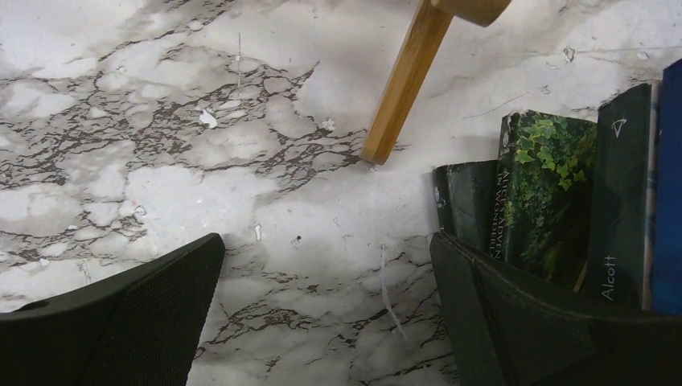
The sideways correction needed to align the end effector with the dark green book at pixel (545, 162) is eight centimetres right.
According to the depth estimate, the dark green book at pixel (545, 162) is thirteen centimetres from the camera.
